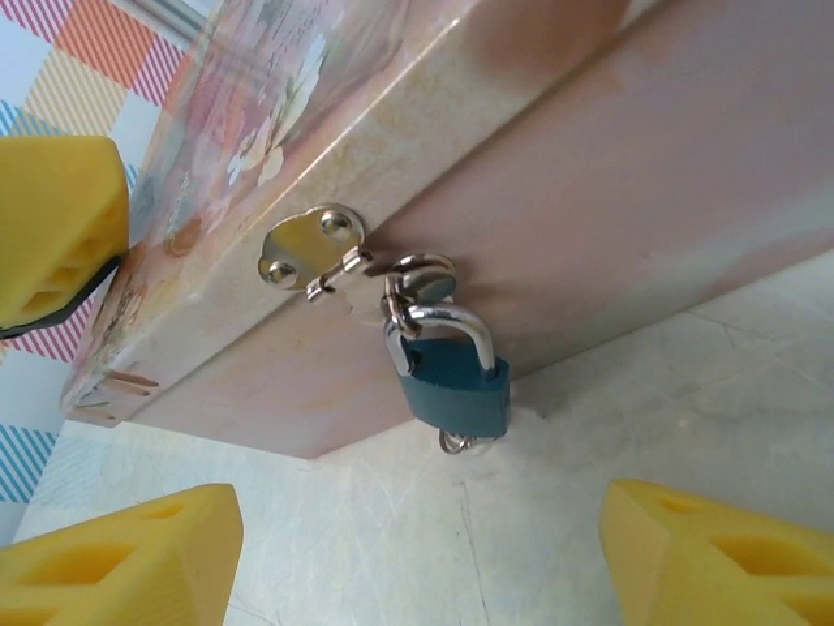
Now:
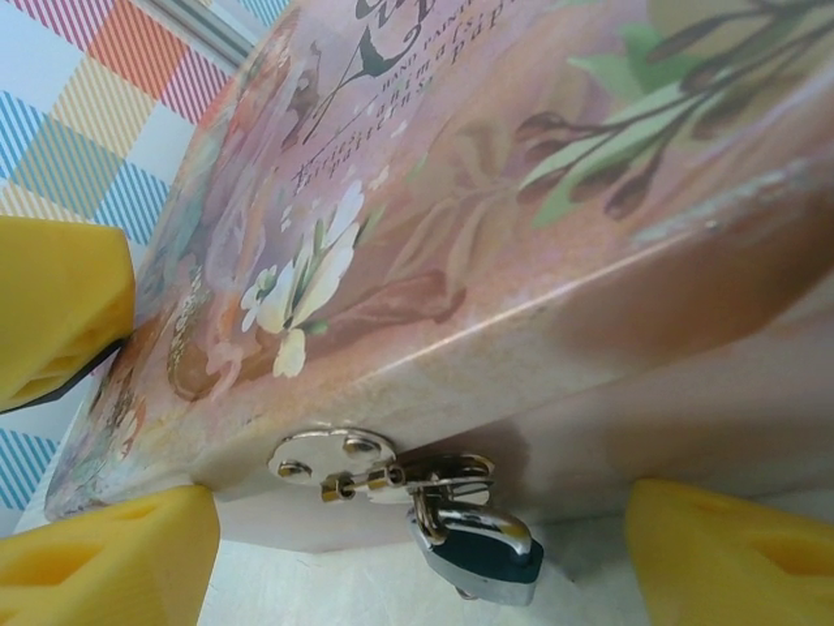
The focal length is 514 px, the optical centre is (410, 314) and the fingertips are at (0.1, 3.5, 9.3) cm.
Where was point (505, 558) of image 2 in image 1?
[475, 372]
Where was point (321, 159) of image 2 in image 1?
[289, 39]
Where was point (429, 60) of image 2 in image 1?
out of view
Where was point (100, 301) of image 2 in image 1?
[97, 206]
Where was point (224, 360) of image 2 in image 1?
[215, 211]
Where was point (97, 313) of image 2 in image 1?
[94, 219]
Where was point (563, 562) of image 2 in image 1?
[534, 404]
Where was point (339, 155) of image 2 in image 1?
[304, 27]
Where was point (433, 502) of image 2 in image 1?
[404, 307]
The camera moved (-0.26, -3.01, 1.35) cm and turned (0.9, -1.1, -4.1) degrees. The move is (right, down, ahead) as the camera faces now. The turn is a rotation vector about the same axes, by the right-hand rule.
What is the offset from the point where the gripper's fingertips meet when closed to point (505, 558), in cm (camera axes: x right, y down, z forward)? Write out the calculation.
In image 1: (475, 372)
Lens distortion: small
Without the rotation = (475, 372) rotated by (-0.9, 1.1, 4.1) degrees = (481, 385)
Disparity in y = 385 - 558 = -173 px
Pixels from centre = 385 - 314 = 71 px
Depth = (focal length * move down - pixels from centre * move ahead) / disparity = (514 * (-3.01) - 71 * 1.35) / (-173) = (-1547.14 - 95.85) / (-173) = -1642.99 / (-173) = 9.5 cm
Right of the camera = (x - centre x) * depth / focal length = (505 - 410) * 9.5 / 514 = 1.8 cm
Down from the camera = (y - centre y) * depth / focal length = (558 - 314) * 9.5 / 514 = 4.5 cm
From the fingertips = (right, down, depth) - fingertips = (1.8, 4.5, 9.5) - (0.1, 3.5, 9.3) = (1.7, 1.0, 0.2) cm
Is that point where the fingertips would close? maybe
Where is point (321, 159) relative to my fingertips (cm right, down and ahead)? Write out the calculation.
In image 1: (289, 39)
Lens distortion: small
Without the rotation = (289, 39) rotated by (-0.9, 1.1, 4.1) degrees = (320, 43)
Disparity in y = 43 - 159 = -116 px
Pixels from centre = 43 - 314 = -271 px
Depth = (focal length * move down - pixels from centre * move ahead) / disparity = (514 * (-3.01) - (-271) * 1.35) / (-116) = (-1547.14 - (-365.85)) / (-116) = -1181.29 / (-116) = 10.2 cm
Right of the camera = (x - centre x) * depth / focal length = (321 - 410) * 10.2 / 514 = -1.8 cm
Down from the camera = (y - centre y) * depth / focal length = (159 - 314) * 10.2 / 514 = -3.1 cm
From the fingertips = (right, down, depth) - fingertips = (-1.8, -3.1, 10.2) - (0.1, 3.5, 9.3) = (-1.9, -6.6, 0.9) cm
Is that point where the fingertips would close? no
